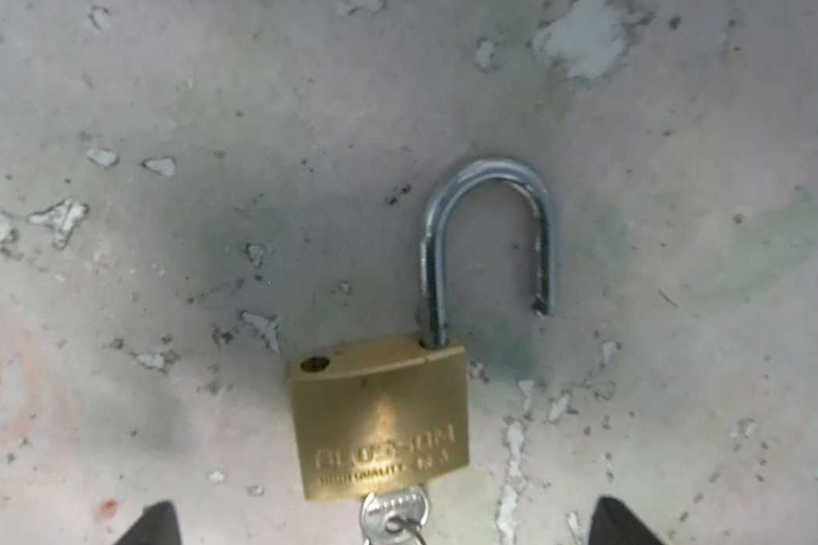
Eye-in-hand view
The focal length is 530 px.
1. What is the depth value of the brass padlock located at (381, 421)? Round it.
Approximately 0.10 m
2. Across and up/down, how far is the brass padlock located at (381, 421) from where the TCP is pointing? Round it.
Right 0.00 m and up 0.01 m
